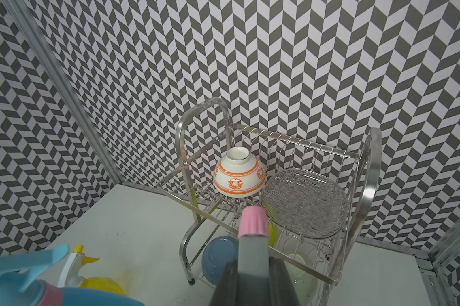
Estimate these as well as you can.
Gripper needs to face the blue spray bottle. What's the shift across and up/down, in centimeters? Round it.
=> 14 centimetres to the left and 4 centimetres down
